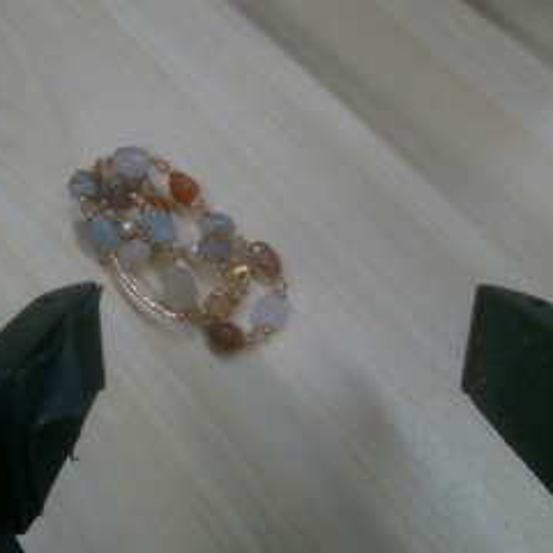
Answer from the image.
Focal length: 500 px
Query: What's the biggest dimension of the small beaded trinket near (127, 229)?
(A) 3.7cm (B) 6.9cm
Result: (B) 6.9cm
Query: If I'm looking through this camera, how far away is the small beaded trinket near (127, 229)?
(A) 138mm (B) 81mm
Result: (A) 138mm
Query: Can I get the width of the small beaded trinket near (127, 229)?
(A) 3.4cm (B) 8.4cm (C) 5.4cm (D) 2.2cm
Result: (A) 3.4cm
